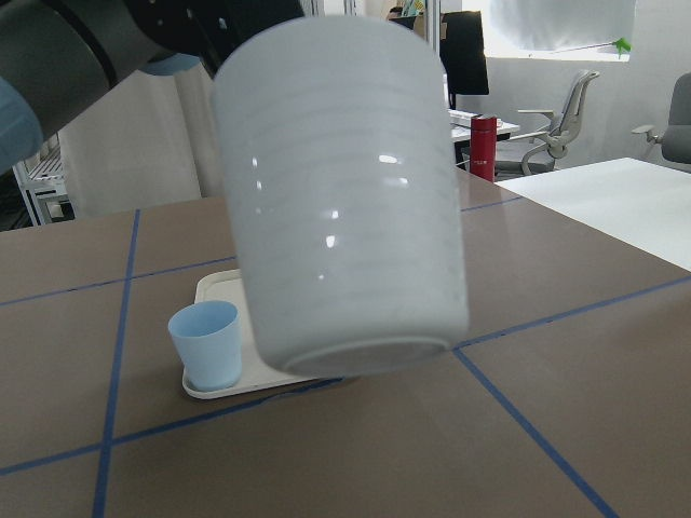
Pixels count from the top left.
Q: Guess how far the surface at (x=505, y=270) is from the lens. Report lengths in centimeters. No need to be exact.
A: 78 cm
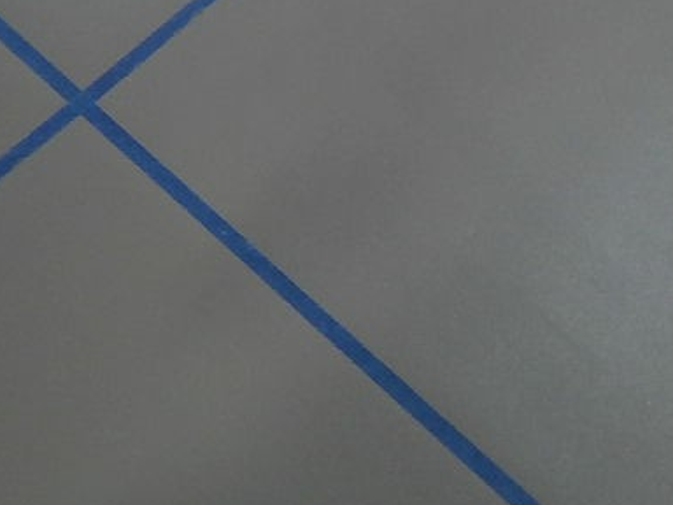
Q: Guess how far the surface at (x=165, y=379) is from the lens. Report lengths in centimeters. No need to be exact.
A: 39 cm
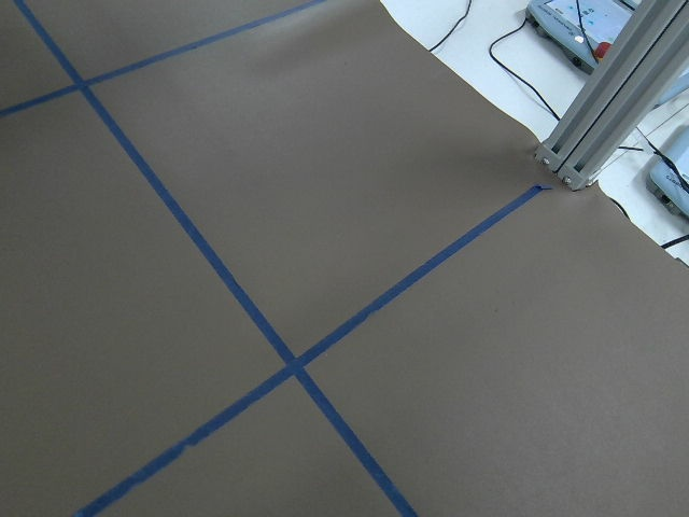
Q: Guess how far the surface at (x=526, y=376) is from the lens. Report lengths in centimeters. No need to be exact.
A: 44 cm
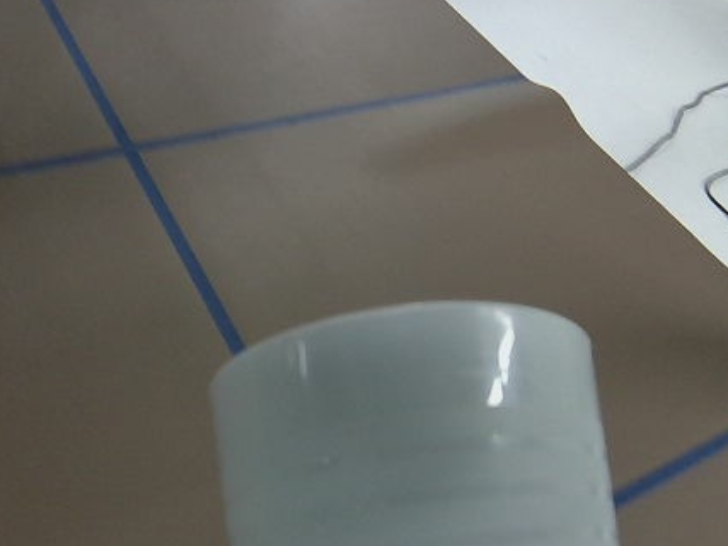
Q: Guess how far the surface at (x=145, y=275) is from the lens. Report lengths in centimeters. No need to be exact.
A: 52 cm
